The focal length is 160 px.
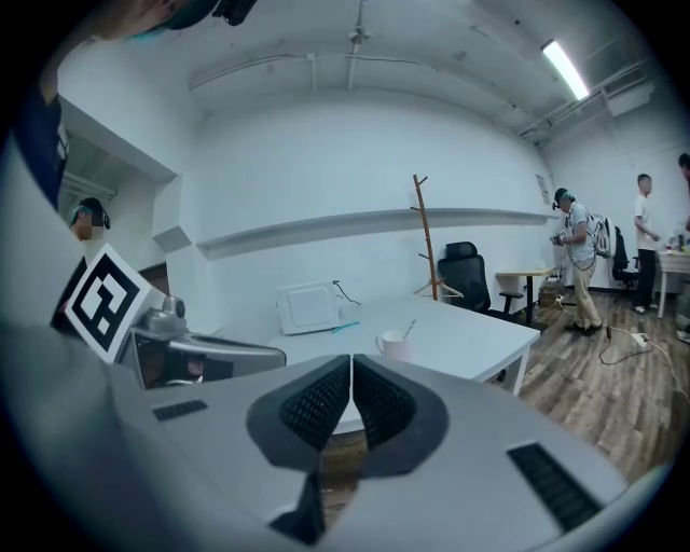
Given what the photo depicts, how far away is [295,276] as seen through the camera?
4.366ft

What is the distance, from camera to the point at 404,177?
1.281 m

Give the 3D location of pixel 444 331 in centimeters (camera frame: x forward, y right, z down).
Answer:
(57.9, 39.2, 22.9)

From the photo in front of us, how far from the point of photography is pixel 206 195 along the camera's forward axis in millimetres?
1124

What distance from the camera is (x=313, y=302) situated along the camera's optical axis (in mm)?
772

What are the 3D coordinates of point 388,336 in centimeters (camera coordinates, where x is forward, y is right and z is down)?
(45.8, 12.3, 18.5)

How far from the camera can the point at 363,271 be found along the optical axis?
1385mm

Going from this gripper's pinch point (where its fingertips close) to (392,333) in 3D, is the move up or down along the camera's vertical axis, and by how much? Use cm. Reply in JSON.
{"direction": "down", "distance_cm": 12.6}

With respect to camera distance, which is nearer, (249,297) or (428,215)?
(249,297)

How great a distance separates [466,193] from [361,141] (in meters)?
1.160

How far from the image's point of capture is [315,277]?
1.346 m

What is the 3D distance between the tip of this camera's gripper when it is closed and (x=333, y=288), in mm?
683

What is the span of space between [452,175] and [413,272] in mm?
1093

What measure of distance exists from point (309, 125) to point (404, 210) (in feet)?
3.899

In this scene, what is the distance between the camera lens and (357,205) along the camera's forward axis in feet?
4.094

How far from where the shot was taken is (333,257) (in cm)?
136.0

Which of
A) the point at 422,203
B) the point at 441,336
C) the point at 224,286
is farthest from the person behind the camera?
the point at 224,286

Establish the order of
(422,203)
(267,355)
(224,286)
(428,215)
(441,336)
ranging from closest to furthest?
1. (267,355)
2. (441,336)
3. (422,203)
4. (224,286)
5. (428,215)

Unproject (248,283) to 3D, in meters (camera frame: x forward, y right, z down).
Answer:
(1.295, -0.863, 0.073)

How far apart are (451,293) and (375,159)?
138.7cm

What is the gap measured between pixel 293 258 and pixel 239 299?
0.620 meters

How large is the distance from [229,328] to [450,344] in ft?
5.494

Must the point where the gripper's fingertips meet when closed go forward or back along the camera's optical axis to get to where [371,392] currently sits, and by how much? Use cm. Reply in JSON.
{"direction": "back", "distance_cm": 2.2}

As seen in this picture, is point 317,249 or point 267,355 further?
point 317,249

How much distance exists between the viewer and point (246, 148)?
1.132 m

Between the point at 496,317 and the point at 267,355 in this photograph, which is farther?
the point at 496,317

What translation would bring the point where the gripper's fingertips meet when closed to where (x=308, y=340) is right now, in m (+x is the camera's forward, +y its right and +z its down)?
(0.599, -0.169, 0.248)
